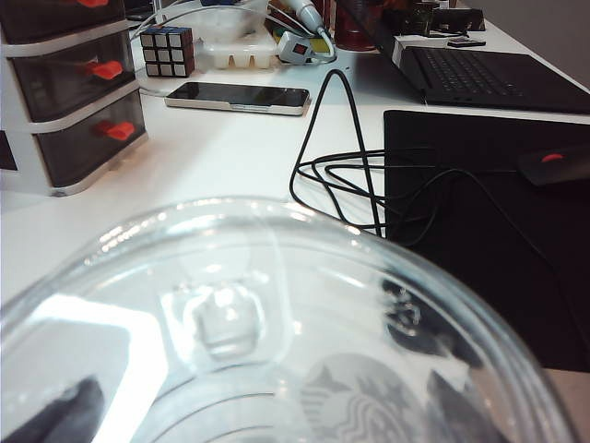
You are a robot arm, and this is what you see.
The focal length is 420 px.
the mouse @ <566, 163> forward distance from tips along the gripper's pointing direction (inches)	10
sideways alignment to the mouse @ <566, 163> (inches; use signs: + is right)	+8
